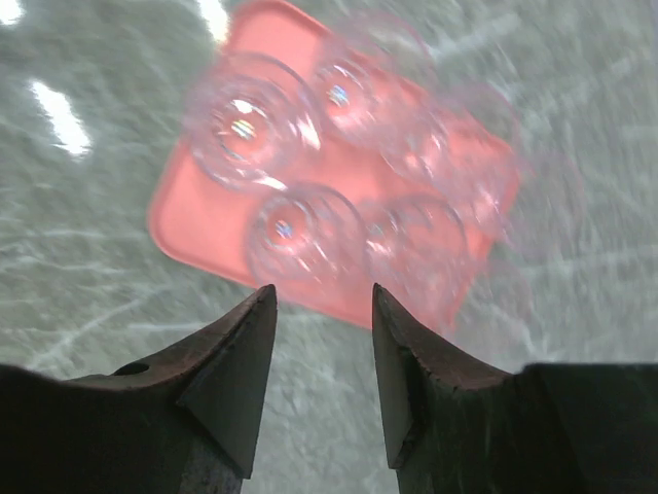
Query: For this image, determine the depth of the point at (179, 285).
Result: 13.6 inches
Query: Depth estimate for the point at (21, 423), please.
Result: 1.4 inches
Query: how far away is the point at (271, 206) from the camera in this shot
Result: 13.8 inches
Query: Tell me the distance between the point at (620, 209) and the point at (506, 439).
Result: 21.4 inches
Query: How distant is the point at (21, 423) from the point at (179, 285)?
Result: 13.0 inches
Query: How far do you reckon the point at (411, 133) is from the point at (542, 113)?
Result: 5.9 inches
